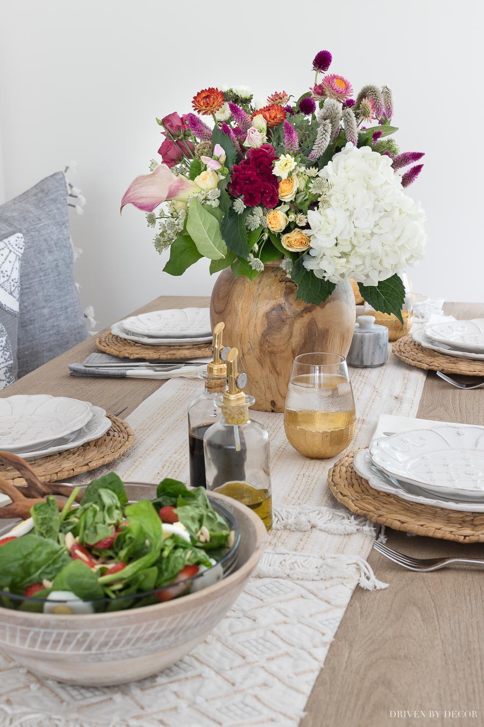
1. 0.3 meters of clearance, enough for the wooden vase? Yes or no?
Yes.
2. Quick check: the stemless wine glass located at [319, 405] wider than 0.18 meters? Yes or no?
No.
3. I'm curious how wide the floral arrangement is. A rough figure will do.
Approximately 0.4 meters.
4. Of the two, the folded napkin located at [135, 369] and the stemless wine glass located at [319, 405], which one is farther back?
The folded napkin.
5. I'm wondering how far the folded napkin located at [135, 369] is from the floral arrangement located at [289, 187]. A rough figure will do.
Approximately 0.5 meters.
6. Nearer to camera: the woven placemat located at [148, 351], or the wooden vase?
The wooden vase.
